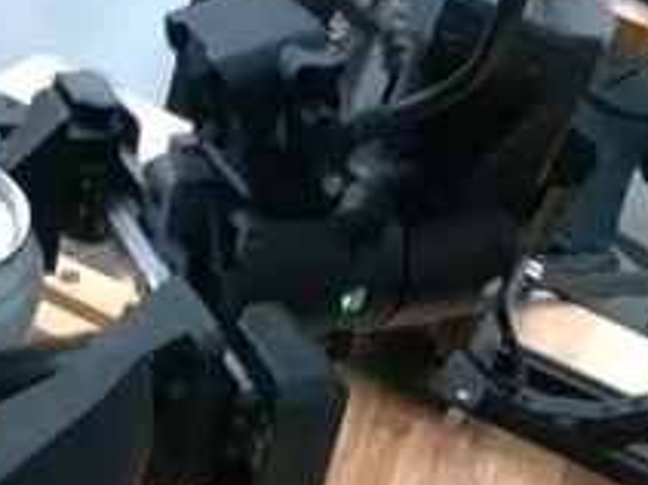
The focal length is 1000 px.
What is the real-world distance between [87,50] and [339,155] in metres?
2.443

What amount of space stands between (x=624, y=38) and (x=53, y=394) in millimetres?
1627

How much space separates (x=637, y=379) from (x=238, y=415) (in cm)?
57.8

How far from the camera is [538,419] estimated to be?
2.234 ft

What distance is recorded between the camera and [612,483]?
2.216 ft

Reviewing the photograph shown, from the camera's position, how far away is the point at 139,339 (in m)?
0.246

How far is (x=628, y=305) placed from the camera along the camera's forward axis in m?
2.275

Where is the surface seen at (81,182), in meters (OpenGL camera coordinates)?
(-0.080, 0.020, -0.338)

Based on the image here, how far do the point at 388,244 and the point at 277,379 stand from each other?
96mm

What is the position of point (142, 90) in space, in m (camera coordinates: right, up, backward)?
(-0.447, 0.382, -2.535)

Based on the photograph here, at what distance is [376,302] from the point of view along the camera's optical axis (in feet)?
1.073

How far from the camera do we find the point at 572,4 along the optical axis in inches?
12.20

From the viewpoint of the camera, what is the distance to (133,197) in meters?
0.333

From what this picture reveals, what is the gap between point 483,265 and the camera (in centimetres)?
34.4

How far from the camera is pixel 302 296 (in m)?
0.308

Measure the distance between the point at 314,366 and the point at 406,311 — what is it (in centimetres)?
9.9

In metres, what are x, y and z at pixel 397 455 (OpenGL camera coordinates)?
(0.049, -0.137, -0.641)
